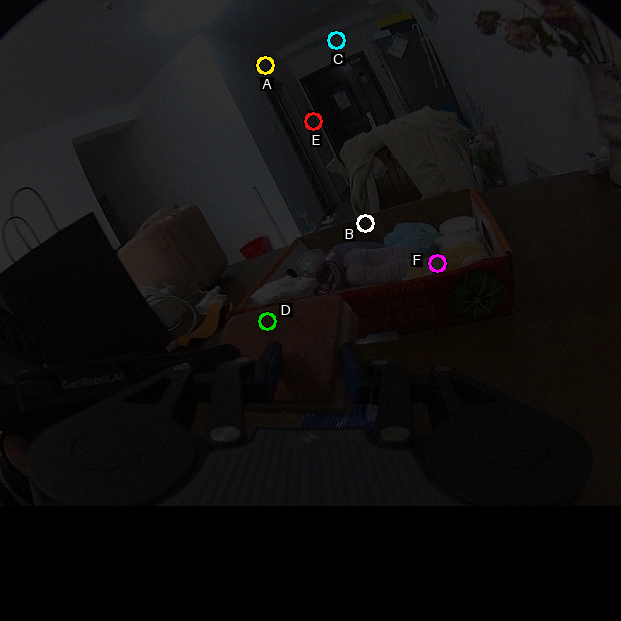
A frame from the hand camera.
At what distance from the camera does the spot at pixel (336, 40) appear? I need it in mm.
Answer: 3262 millimeters
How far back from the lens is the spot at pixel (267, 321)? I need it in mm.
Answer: 149 millimeters
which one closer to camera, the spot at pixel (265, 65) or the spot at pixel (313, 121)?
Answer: the spot at pixel (265, 65)
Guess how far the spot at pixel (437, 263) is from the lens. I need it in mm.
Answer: 282 millimeters
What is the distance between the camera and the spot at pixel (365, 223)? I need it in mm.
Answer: 473 millimeters
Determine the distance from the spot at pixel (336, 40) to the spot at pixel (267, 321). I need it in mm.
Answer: 4822 millimeters
